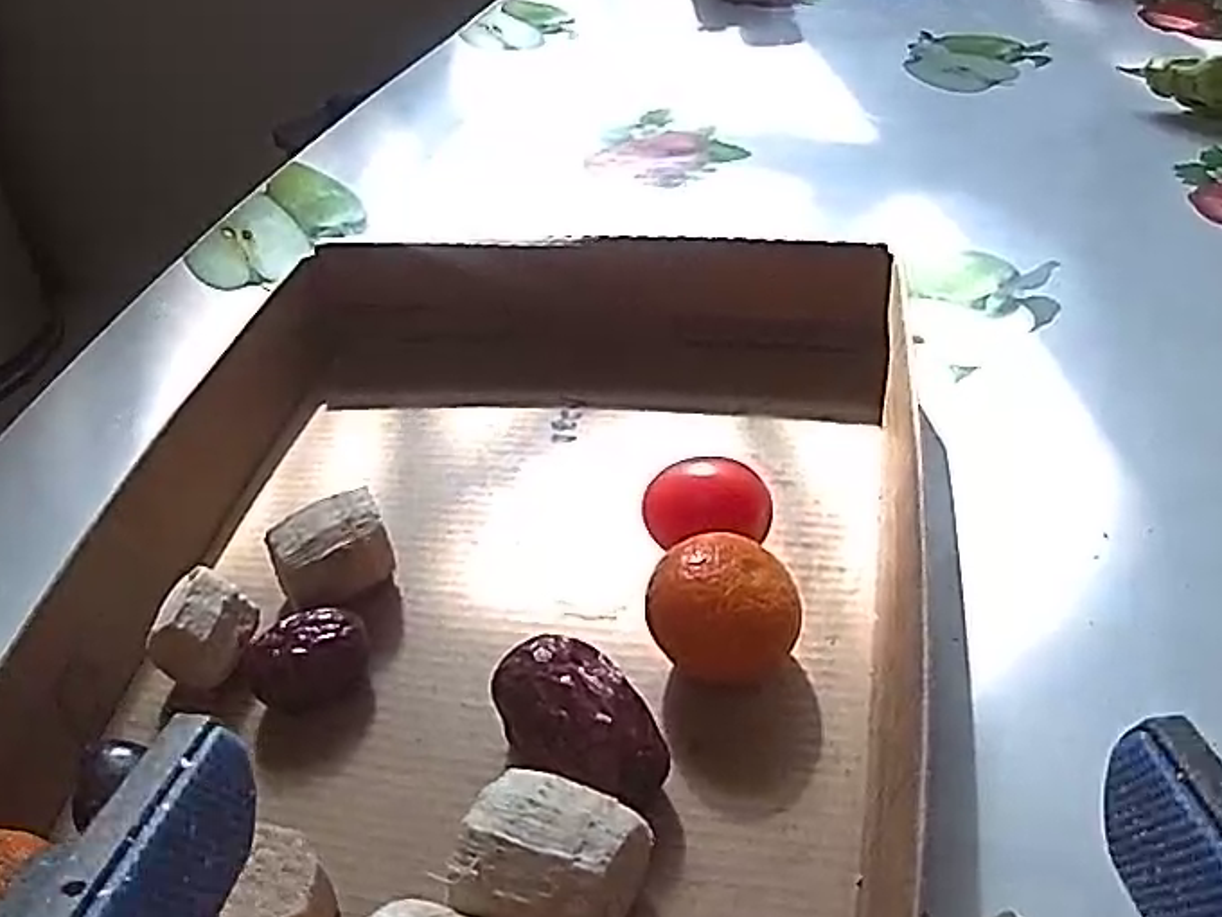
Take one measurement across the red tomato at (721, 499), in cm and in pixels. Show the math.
True size ≈ 3.2 cm
Edge pixels: (641, 506), (770, 495)
Size in pixels = √((770 − 641)² + (506 − 495)²) = 129 px
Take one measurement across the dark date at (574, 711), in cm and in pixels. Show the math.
True size ≈ 4.1 cm
Edge pixels: (492, 680), (667, 746)
Size in pixels = √((667 − 492)² + (746 − 680)²) = 187 px
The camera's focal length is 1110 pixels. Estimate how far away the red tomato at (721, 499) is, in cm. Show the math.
Depth = focal length × true size / size in pixels = 1110 × 3.2 / 129 = 27.5 cm
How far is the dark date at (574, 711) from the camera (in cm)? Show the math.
Depth = focal length × true size / size in pixels = 1110 × 4.1 / 187 = 24.3 cm
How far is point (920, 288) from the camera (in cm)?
38.9
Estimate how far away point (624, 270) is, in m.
0.36
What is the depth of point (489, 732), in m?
0.25
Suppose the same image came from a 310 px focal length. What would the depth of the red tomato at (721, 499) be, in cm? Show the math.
Depth = focal length × true size / size in pixels = 310 × 3.2 / 129 = 7.7 cm
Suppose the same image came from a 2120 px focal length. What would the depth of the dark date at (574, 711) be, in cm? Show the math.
Depth = focal length × true size / size in pixels = 2120 × 4.1 / 187 = 46.5 cm
